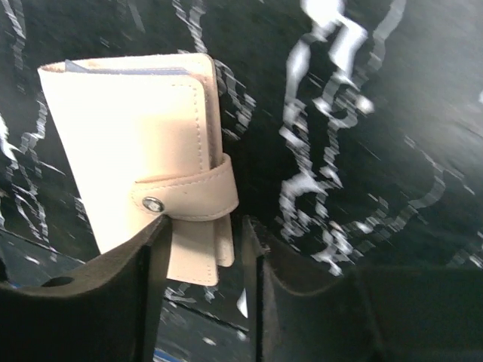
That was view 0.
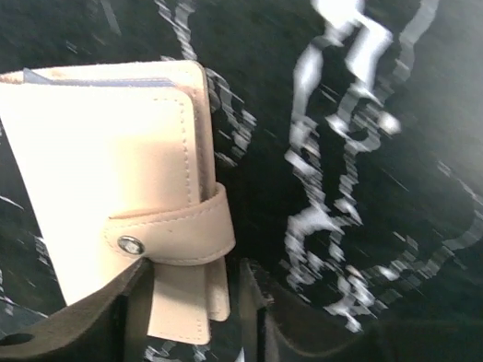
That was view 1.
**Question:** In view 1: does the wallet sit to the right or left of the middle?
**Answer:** Left

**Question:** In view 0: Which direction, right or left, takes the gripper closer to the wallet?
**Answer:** Left

